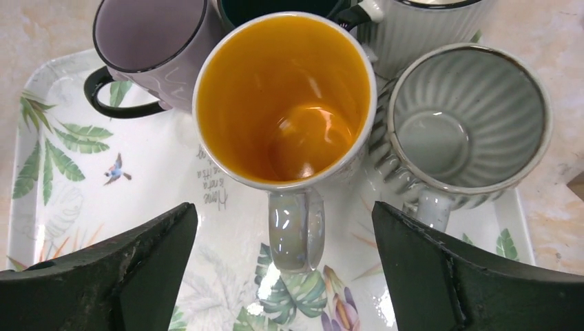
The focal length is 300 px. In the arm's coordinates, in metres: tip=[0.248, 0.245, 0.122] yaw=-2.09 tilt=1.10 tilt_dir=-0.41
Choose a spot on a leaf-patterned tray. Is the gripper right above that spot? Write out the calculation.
Leaf-patterned tray: at (106, 170)
Spot straight below the gripper: (284, 208)
Error right in the image: about -0.204 m
Error up in the image: about 0.048 m
Image right, in the arm's axes = (cos(yaw), sin(yaw)) = (cos(-2.09), sin(-2.09)) = (-0.496, -0.868)
Image up, in the arm's axes = (-sin(yaw), cos(yaw)) = (0.868, -0.496)
Move = error right * image right + error up * image up = -0.204 * (-0.496, -0.868) + 0.048 * (0.868, -0.496) = (0.143, 0.153) m
New position = tip + move = (0.248, 0.245) + (0.143, 0.153) = (0.391, 0.398) m
Length of the move = sqrt(0.143^2 + 0.153^2) = 0.209 m
Lined up (within 0.02 m)? 0.209 >= 0.02, so no
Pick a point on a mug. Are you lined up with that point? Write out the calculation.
Mug: at (284, 98)
Spot straight below the gripper: (284, 208)
Error right in the image: about -0.010 m
Error up in the image: about 0.083 m
Image right, in the arm's axes = (cos(yaw), sin(yaw)) = (cos(-2.09), sin(-2.09)) = (-0.496, -0.868)
Image up, in the arm's axes = (-sin(yaw), cos(yaw)) = (0.868, -0.496)
Move = error right * image right + error up * image up = -0.010 * (-0.496, -0.868) + 0.083 * (0.868, -0.496) = (0.077, -0.032) m
New position = tip + move = (0.248, 0.245) + (0.077, -0.032) = (0.325, 0.213) m
Length of the move = sqrt(0.077^2 + (-0.032)^2) = 0.083 m
Lined up (within 0.02 m)? 0.083 >= 0.02, so no
